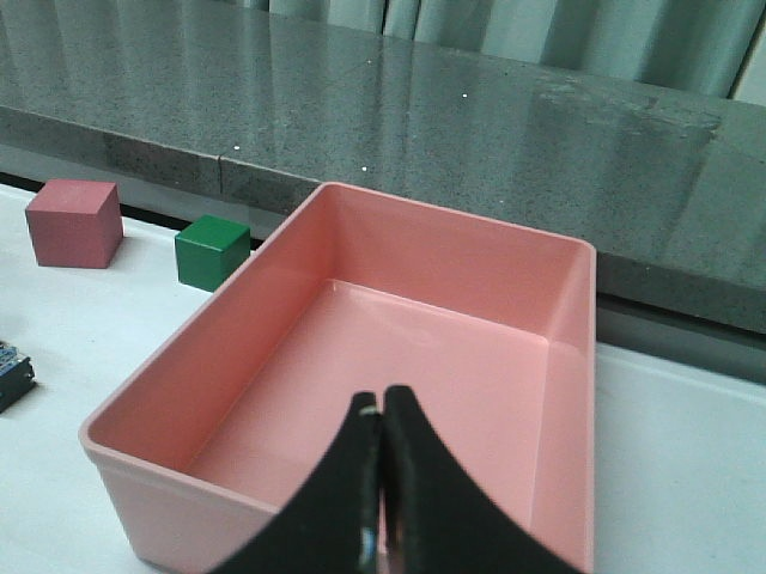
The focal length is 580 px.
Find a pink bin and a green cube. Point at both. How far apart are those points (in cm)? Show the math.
Pink bin: at (374, 292), depth: about 56.1 cm
Green cube: at (213, 245), depth: about 51.6 cm
Difference across the image: about 14.6 cm
Depth difference = 56.1 - 51.6 = 4.5 cm
Distance = sqrt(difference across the image^2 + depth difference^2) = sqrt(14.6^2 + 4.5^2) = 15.3 cm
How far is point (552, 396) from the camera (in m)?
0.438
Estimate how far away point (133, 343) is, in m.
0.473
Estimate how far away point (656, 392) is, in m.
0.491
